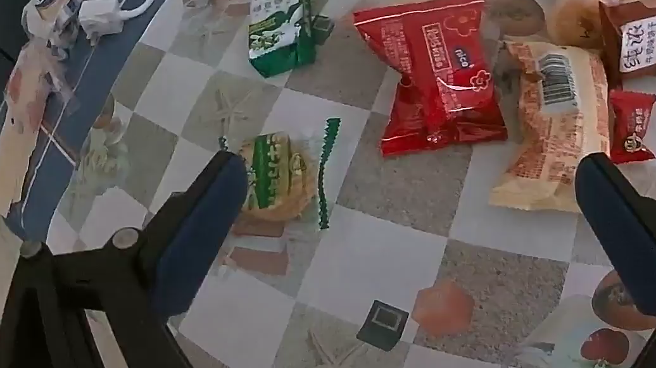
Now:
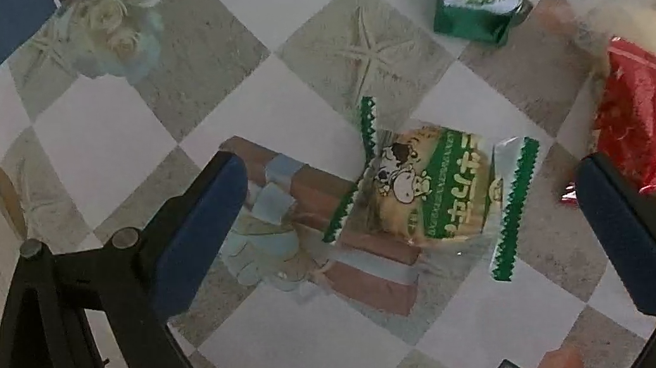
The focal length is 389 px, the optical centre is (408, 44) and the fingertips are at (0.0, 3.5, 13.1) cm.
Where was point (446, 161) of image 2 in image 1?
[261, 156]
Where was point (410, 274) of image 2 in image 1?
[281, 243]
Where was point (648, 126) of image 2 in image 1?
[405, 66]
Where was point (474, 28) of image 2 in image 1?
[284, 62]
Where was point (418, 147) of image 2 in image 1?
[245, 154]
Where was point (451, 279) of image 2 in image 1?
[311, 242]
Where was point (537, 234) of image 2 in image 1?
[371, 189]
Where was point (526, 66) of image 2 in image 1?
[336, 67]
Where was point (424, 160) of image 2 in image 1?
[250, 161]
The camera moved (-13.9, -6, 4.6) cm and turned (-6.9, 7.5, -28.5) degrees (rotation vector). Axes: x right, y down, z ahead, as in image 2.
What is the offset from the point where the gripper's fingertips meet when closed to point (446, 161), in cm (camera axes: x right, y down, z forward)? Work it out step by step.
Match in image 1: (261, 156)
Lens distortion: too large to triangulate
Depth by eye ≈ 14.8 cm
Right of the camera ≈ 1.5 cm
Down from the camera ≈ 4.6 cm
Offset = (right, down, depth) - fingertips = (1.5, 4.6, 14.8) - (0.0, 3.5, 13.1) = (1.5, 1.1, 1.7) cm
Between the fingers? maybe
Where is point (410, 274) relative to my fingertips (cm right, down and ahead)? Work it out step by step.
Match in image 1: (281, 243)
Lens distortion: too large to triangulate
Depth by eye ≈ 14.3 cm
Right of the camera ≈ 0.1 cm
Down from the camera ≈ 9.6 cm
Offset = (right, down, depth) - fingertips = (0.1, 9.6, 14.3) - (0.0, 3.5, 13.1) = (0.1, 6.1, 1.2) cm
Between the fingers? no
